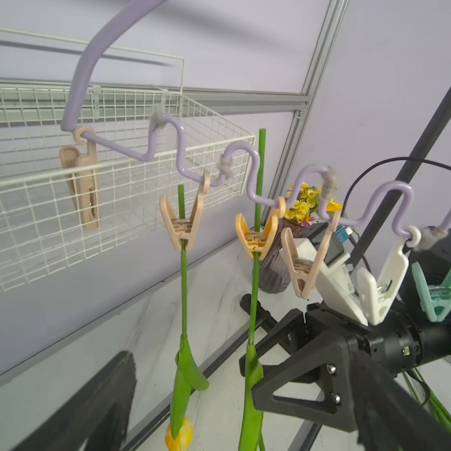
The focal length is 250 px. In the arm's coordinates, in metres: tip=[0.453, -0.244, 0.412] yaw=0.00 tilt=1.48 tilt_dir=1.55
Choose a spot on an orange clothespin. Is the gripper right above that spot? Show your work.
Orange clothespin: at (304, 270)
Where the gripper would land: below the picture
Gap right in the picture ≈ 0.062 m
Gap up in the picture ≈ 0.111 m
Picture right, in the arm's axes = (cos(yaw), sin(yaw)) = (cos(0.00), sin(0.00)) = (1.000, 0.000)
Picture up, in the arm's axes = (-sin(yaw), cos(yaw)) = (0.000, 1.000)
Move = gap right · picture right + gap up · picture up = 0.062 · (1.000, 0.000) + 0.111 · (0.000, 1.000) = (0.062, 0.111) m
Target = tip + move = (0.453, -0.244) + (0.062, 0.111) = (0.515, -0.133) m
Distance to move = √(0.062² + 0.111²) = 0.127 m
Lined up (within 0.02 m)? 0.127 ≥ 0.02, so no
